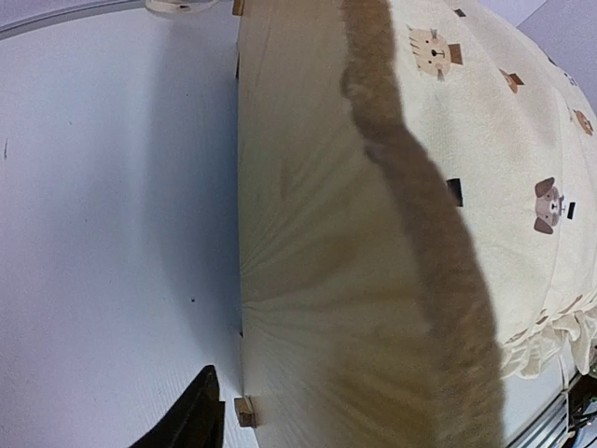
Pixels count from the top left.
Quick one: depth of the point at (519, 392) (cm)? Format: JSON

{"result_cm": 32.3}

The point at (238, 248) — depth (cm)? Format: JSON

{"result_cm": 28.0}

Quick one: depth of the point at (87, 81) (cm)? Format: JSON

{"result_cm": 28.2}

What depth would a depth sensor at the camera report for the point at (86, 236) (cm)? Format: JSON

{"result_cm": 24.6}

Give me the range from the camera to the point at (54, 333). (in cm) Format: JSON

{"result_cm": 21.4}

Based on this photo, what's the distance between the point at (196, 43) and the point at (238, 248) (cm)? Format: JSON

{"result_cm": 25.1}

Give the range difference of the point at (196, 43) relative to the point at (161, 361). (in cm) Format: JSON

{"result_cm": 9.3}

